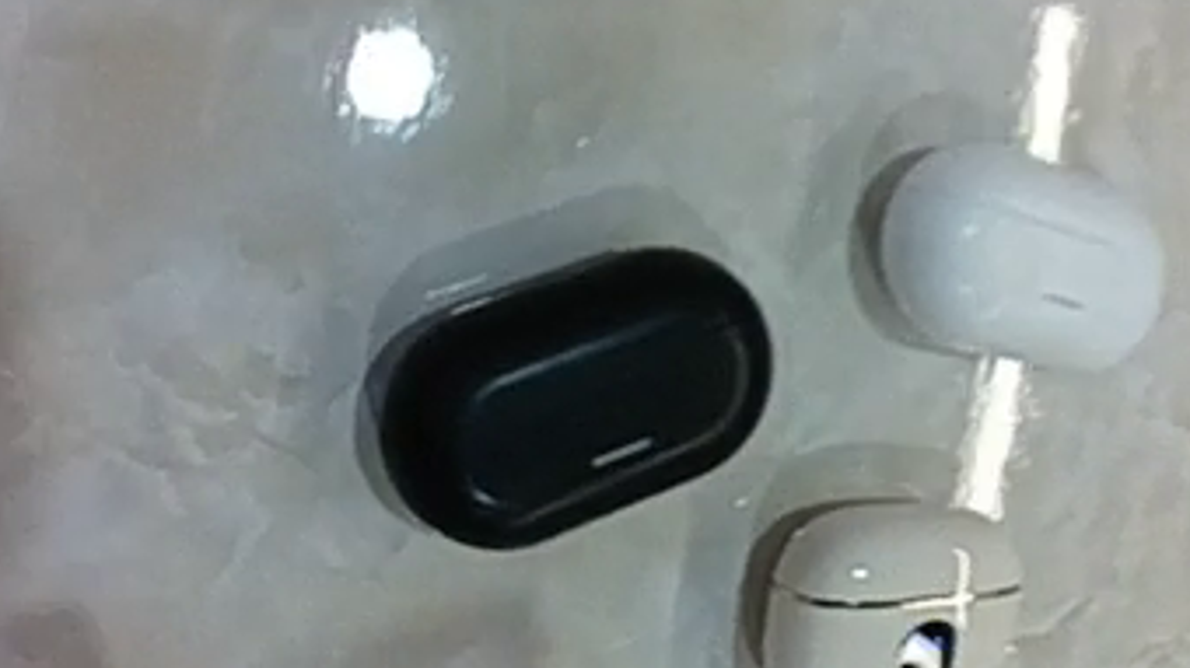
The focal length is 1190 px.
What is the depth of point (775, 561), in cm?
22.6
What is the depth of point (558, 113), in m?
0.20
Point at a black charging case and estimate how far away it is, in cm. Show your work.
Location: (589, 389)
Opposite edges: (385, 468), (760, 322)
Size in pixels = sqrt((760 - 385)**2 + (468 - 322)**2) = 402 px
Real size ~ 6.5 cm
Distance = focal length * real size / size in pixels = 1190 * 6.5 / 402 = 19.2 cm
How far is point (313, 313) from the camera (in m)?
0.18
